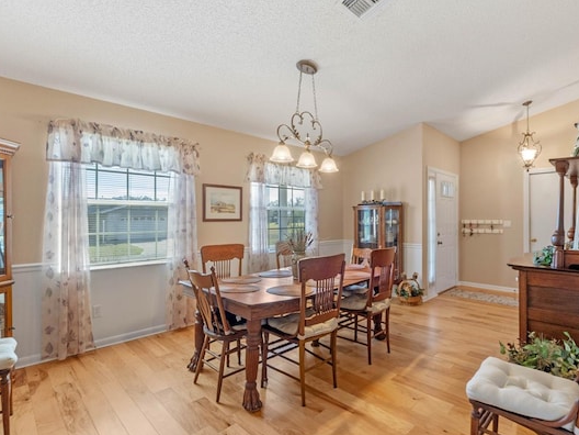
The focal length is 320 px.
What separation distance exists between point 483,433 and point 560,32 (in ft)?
10.8

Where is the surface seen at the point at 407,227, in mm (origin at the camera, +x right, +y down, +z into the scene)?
(1908, 170, 5057)

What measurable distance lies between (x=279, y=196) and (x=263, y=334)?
267 centimetres

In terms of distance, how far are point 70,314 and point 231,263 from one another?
1.78 m

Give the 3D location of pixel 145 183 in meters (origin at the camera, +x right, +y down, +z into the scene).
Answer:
(-1.65, -0.38, 3.77)

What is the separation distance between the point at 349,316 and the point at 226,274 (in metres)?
1.39

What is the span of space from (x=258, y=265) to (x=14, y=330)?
259cm

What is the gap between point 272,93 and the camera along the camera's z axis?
3.52 m

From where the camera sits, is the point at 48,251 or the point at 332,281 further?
the point at 48,251

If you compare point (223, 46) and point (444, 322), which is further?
point (444, 322)

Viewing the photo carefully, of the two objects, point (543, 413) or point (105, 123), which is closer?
point (543, 413)

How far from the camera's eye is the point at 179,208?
381cm

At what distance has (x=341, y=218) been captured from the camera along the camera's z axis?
601cm

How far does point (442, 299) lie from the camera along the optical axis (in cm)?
499

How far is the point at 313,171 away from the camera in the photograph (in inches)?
211

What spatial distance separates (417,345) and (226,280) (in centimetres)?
207

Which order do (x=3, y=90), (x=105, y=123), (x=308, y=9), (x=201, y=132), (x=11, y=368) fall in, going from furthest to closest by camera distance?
(x=201, y=132), (x=105, y=123), (x=3, y=90), (x=308, y=9), (x=11, y=368)

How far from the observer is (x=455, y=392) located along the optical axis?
235 cm

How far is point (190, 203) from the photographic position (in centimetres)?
387

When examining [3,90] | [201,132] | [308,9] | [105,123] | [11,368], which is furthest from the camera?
[201,132]

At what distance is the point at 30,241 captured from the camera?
9.92 feet

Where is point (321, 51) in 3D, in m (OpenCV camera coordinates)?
(0.29, -1.44, 2.79)

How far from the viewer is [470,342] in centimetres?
327
